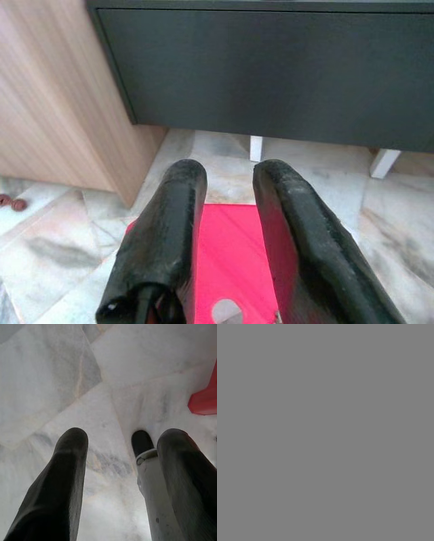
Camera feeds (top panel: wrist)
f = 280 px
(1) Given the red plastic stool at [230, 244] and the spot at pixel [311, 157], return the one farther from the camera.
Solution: The spot at pixel [311, 157].
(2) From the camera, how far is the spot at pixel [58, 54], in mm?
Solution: 514 mm.
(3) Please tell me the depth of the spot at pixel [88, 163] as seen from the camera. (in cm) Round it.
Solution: 70 cm.
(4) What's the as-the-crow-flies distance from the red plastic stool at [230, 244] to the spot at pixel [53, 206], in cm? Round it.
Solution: 79 cm.
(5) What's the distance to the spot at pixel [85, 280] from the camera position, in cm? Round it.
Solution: 73 cm.
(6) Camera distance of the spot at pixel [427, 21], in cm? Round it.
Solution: 45 cm.
